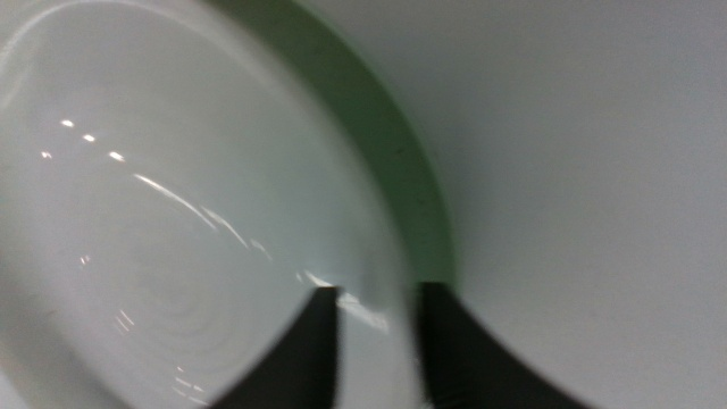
Looking through the camera, the surface at (590, 392) is about 164 millimetres away.
In this image, the depth of the surface at (693, 250) is roughly 139 millimetres.
A straight line from the surface at (172, 333) to the surface at (441, 150) would be 127 millimetres long.
Measured point to point, the surface at (206, 56) and the surface at (590, 392) are 163 millimetres apart.
In this image, the depth of the surface at (206, 56) is roughly 166 millimetres.
Looking through the camera, the surface at (172, 333) is about 200 millimetres away.
From the lens, the surface at (704, 141) is about 132 millimetres away.
The surface at (713, 261) lies at roughly 141 millimetres from the camera.
